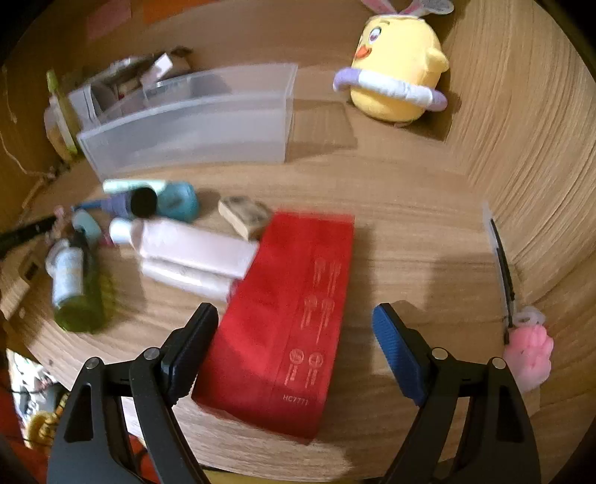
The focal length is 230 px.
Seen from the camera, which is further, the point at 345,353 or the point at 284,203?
the point at 284,203

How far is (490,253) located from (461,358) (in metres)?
0.104

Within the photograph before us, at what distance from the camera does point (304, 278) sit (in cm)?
11.8

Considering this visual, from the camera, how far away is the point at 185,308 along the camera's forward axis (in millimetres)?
129

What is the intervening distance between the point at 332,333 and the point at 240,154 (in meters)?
0.182

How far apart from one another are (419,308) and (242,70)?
34.7 cm

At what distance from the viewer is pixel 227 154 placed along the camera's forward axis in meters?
0.207

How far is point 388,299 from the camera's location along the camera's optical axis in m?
0.132

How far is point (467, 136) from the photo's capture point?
20.0 cm

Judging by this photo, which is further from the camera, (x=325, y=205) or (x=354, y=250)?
(x=325, y=205)

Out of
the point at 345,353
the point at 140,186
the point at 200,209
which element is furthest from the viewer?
the point at 200,209

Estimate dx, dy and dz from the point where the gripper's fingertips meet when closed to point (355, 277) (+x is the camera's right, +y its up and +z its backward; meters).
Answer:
(0.038, 0.018, -0.013)

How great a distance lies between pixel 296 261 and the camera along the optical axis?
125 mm

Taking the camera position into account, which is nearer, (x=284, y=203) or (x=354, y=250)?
(x=354, y=250)

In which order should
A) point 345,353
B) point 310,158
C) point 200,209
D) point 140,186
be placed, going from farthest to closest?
point 310,158 > point 200,209 > point 140,186 > point 345,353

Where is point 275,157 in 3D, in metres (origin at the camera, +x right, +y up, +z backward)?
(-0.017, 0.087, -0.210)

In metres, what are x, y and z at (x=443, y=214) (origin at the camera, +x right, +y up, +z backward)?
(0.135, 0.030, -0.175)

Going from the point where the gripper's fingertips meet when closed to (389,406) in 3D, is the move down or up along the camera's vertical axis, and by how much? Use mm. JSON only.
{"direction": "down", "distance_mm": 48}

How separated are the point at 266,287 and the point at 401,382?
0.077 m

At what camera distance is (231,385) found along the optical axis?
79mm

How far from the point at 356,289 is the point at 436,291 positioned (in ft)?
0.191

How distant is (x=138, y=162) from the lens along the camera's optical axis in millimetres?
210

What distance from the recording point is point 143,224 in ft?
0.490

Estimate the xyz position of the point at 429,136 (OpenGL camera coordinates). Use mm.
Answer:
(199, 164, -267)

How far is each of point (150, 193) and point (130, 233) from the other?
1.35 inches

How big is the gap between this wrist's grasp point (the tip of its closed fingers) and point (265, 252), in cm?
3.8

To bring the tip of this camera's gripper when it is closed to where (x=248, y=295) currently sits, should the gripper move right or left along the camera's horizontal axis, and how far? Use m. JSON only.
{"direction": "left", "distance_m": 0.023}
